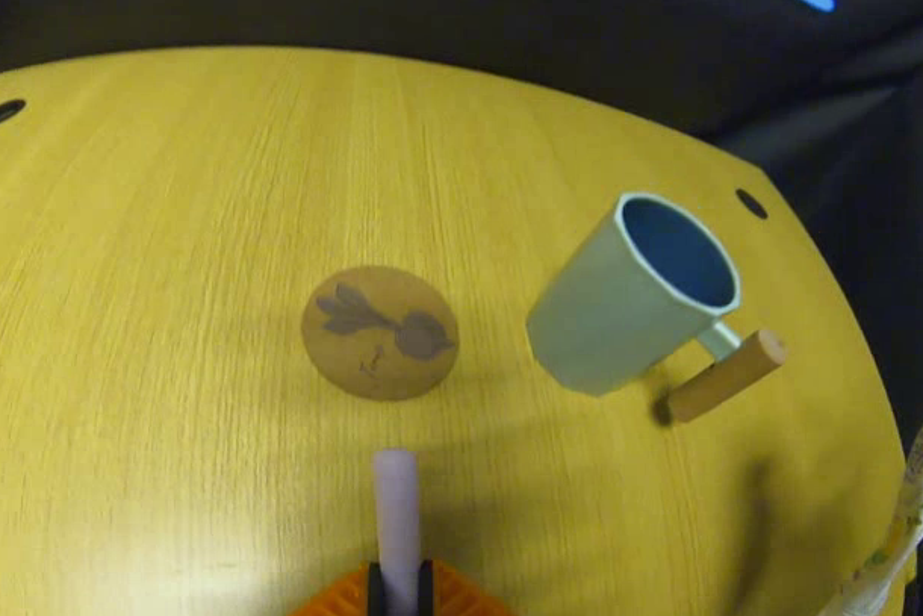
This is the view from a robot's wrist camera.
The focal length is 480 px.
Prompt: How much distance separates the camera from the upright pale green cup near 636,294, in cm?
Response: 18.7 centimetres

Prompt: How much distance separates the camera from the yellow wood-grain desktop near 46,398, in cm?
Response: 19.1 centimetres

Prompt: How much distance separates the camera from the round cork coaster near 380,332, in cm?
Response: 25.0 centimetres

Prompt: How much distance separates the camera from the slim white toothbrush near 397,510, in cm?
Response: 13.4 centimetres

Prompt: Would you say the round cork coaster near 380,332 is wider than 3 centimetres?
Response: yes

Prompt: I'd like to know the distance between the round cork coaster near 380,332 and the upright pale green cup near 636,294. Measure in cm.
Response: 12.9 centimetres

